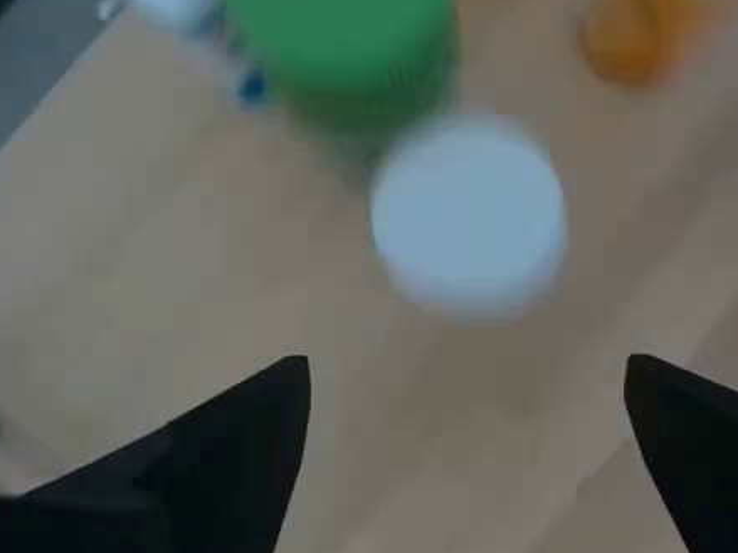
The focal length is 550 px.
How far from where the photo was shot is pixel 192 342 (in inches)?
13.34

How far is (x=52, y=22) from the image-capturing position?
1.358m

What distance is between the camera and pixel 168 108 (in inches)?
14.06

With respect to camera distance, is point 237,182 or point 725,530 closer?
point 725,530

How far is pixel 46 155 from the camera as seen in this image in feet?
1.199

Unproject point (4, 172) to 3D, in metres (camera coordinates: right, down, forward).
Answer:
(-0.231, -0.066, 0.368)

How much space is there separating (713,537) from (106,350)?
1.124ft

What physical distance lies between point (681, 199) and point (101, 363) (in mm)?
362

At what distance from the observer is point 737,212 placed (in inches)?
11.82

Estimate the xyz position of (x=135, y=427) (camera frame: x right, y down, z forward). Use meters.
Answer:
(-0.139, 0.091, 0.338)

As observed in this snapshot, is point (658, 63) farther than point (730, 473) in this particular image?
Yes

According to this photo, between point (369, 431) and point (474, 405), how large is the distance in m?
0.063

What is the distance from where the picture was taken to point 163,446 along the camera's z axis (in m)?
0.071

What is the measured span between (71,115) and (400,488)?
31.1cm

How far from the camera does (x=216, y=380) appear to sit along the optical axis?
334mm

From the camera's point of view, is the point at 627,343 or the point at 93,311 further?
the point at 93,311

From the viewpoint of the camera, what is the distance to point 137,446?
0.072 meters

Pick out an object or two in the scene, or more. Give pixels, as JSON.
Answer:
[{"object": "white cap", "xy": [464, 207]}]
